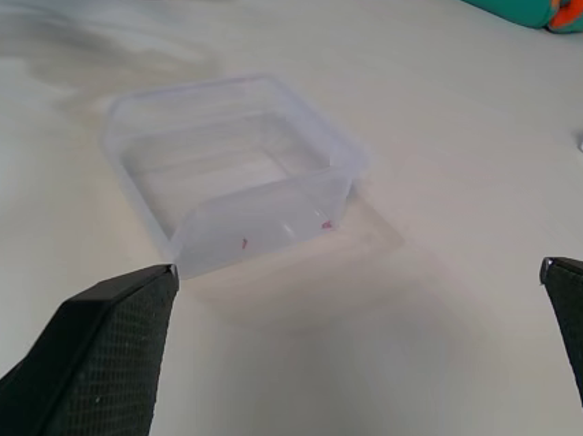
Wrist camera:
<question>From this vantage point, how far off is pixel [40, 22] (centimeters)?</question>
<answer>43 centimeters</answer>
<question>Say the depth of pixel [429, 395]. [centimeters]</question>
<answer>21 centimeters</answer>
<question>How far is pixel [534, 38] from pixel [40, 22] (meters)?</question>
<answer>0.47 meters</answer>
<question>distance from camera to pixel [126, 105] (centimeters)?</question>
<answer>28 centimeters</answer>
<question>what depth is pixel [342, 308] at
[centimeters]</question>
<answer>25 centimeters</answer>
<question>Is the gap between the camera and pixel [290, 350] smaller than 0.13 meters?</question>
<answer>no</answer>
